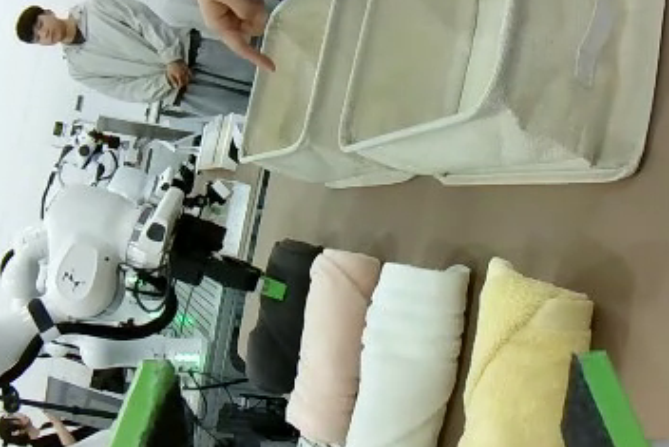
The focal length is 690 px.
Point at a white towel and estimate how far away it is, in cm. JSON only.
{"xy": [417, 312], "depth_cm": 57.3}
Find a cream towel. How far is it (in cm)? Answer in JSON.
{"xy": [341, 276], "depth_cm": 72.7}
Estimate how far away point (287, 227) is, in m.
1.110
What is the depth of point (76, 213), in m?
0.843
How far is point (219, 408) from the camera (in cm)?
206.2
